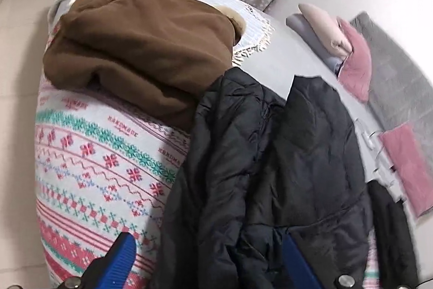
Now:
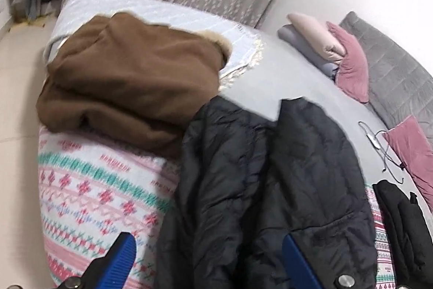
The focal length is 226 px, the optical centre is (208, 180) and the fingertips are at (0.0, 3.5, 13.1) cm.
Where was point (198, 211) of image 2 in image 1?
[208, 185]
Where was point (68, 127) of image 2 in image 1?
[76, 83]
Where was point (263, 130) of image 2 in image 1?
[277, 107]
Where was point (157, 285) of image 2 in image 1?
[159, 259]
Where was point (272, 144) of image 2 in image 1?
[277, 127]
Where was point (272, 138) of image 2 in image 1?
[279, 121]
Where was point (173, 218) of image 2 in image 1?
[180, 190]
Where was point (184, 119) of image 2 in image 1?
[199, 88]
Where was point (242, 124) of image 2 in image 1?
[258, 98]
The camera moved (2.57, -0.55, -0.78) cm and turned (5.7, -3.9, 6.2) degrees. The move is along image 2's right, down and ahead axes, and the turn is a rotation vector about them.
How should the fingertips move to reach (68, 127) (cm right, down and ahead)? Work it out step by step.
Match in image 1: (76, 83)
Lens distortion: too large to triangulate
Estimated depth ≈ 22.3 cm
Right of the camera ≈ -16.4 cm
Down from the camera ≈ -6.3 cm
Offset = (right, down, depth) - fingertips = (-16.4, -6.3, 22.3) - (0.0, 3.5, 13.1) = (-16.4, -9.8, 9.2) cm
Between the fingers? no
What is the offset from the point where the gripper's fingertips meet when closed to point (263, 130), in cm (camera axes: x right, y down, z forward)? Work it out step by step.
Match in image 1: (277, 107)
Lens distortion: too large to triangulate
Estimated depth ≈ 24.2 cm
Right of the camera ≈ 6.1 cm
Down from the camera ≈ -5.6 cm
Offset = (right, down, depth) - fingertips = (6.1, -5.6, 24.2) - (0.0, 3.5, 13.1) = (6.1, -9.1, 11.1) cm
Between the fingers? no
